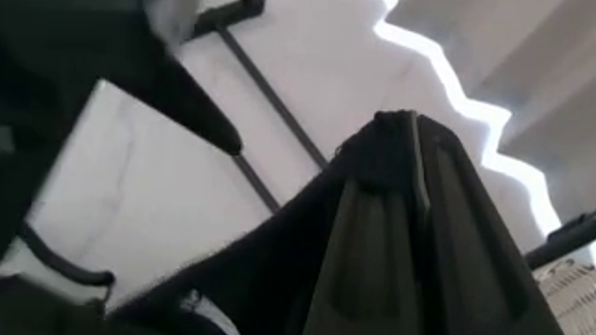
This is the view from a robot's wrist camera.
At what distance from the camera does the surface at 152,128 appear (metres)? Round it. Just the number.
1.1
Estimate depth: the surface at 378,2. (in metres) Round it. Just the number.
1.4
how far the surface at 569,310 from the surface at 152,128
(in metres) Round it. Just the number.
0.8
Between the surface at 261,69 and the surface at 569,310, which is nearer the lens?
surface at 569,310
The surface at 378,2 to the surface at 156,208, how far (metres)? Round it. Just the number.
0.7
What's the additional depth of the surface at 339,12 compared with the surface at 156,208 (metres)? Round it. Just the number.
0.3
